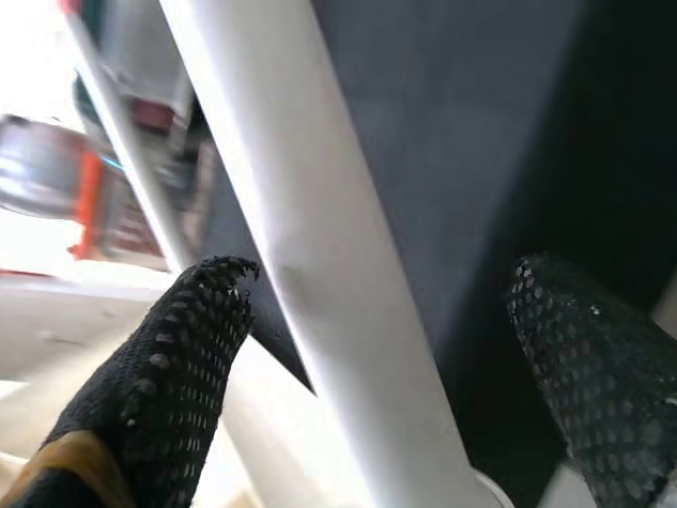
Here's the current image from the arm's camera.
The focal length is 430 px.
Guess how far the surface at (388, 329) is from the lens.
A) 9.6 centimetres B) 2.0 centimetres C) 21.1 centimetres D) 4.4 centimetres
A
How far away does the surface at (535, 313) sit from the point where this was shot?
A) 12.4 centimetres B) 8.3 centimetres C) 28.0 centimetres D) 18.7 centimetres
B
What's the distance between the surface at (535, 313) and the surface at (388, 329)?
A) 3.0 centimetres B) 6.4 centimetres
A
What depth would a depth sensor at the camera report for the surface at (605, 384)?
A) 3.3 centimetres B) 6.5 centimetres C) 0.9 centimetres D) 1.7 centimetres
B
